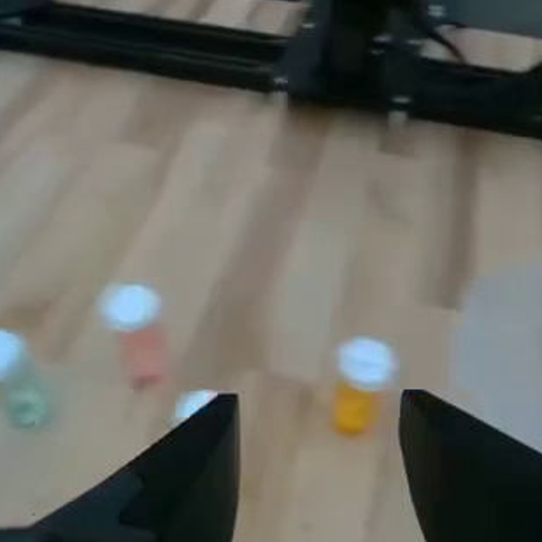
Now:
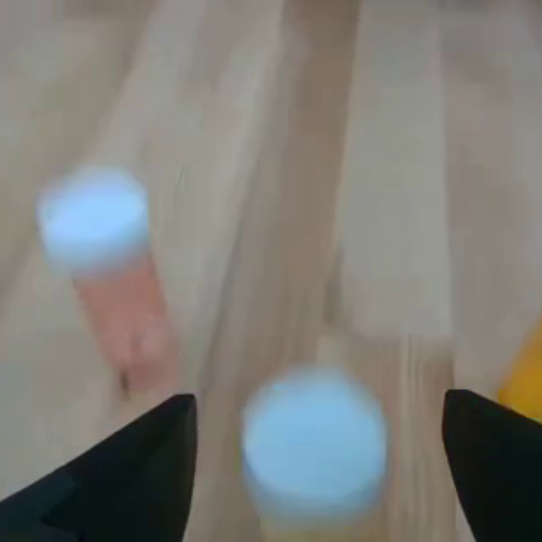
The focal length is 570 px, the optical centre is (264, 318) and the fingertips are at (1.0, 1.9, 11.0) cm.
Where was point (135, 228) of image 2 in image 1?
[149, 316]
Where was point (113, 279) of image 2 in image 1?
[136, 334]
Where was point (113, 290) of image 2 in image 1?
[135, 339]
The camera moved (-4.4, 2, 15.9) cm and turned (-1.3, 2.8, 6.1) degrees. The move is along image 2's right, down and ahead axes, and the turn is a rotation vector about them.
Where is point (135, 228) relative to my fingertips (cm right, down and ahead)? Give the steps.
Same point in image 1: (149, 316)
Lens distortion: small
With the camera's turn undone = (149, 316) rotated by (1.3, -2.8, -6.1) degrees = (119, 317)
Disparity in y = 317 − 228 = 89 px
Pixels from centre = 317 − 318 = -1 px
Depth = (focal length × move down − pixels from centre × move ahead) ÷ disparity = (570 × 2 − (-1) × 15.9) ÷ 89 = (1140 − (-15.9)) ÷ 89 = 1155.9 ÷ 89 = 13.0 cm
Right of the camera = (x − centre x) × depth ÷ focal length = (135 − 264) × 13.0 ÷ 570 = -2.9 cm
Down from the camera = (y − centre y) × depth ÷ focal length = (228 − 318) × 13.0 ÷ 570 = -2.1 cm
From the fingertips = (right, down, depth) − fingertips = (-2.9, -2.1, 13.0) − (1.0, 1.9, 11.0) = (-3.9, -4.0, 2.0) cm
Between the fingers? no
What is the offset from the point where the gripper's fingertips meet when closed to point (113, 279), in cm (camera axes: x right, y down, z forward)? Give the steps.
Same point in image 1: (136, 334)
Lens distortion: small
With the camera's turn undone = (136, 334) rotated by (1.3, -2.8, -6.1) degrees = (108, 336)
Disparity in y = 336 − 279 = 57 px
Pixels from centre = 336 − 318 = 18 px
Depth = (focal length × move down − pixels from centre × move ahead) ÷ disparity = (570 × 2 − 18 × 15.9) ÷ 57 = (1140 − 286.2) ÷ 57 = 853.8 ÷ 57 = 15.0 cm
Right of the camera = (x − centre x) × depth ÷ focal length = (113 − 264) × 15.0 ÷ 570 = -4.0 cm
Down from the camera = (y − centre y) × depth ÷ focal length = (279 − 318) × 15.0 ÷ 570 = -1.0 cm
From the fingertips = (right, down, depth) − fingertips = (-4.0, -1.0, 15.0) − (1.0, 1.9, 11.0) = (-5.0, -2.9, 4.0) cm
Between the fingers? no
